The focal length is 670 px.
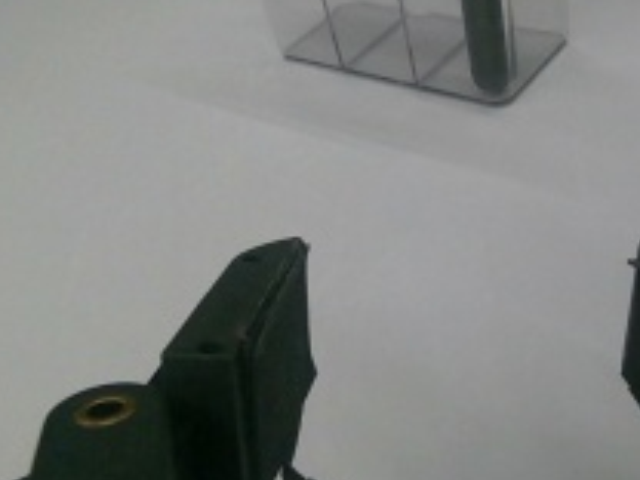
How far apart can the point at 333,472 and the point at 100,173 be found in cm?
18.5

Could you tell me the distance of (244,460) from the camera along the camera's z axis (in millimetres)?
76

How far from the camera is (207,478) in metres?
0.077

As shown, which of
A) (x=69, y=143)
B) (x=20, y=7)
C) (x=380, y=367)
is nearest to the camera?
(x=380, y=367)

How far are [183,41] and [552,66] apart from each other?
20.0cm

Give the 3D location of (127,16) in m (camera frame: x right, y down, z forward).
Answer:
(-0.110, -0.130, 0.419)

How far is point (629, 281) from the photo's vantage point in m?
0.185

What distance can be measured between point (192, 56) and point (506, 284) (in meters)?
0.230

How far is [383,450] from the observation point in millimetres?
170

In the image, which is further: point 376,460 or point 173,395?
point 376,460

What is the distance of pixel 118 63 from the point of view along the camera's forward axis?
14.84 inches

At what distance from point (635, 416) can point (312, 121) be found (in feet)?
0.599

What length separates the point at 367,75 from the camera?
301 mm

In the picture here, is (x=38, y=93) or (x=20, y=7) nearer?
(x=38, y=93)

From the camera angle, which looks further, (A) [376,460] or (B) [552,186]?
(B) [552,186]

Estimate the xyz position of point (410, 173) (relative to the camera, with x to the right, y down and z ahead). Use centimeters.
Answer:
(3.4, -2.4, 24.7)

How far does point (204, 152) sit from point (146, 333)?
0.097 metres

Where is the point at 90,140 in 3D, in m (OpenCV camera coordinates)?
(-0.102, -0.045, 0.325)

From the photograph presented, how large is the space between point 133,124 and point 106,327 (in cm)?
12.5

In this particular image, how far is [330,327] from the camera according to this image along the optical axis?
0.674 ft

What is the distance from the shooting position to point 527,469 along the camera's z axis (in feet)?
0.509

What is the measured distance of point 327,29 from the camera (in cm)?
29.9

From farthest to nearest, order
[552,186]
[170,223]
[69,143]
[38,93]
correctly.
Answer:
[38,93] → [69,143] → [170,223] → [552,186]
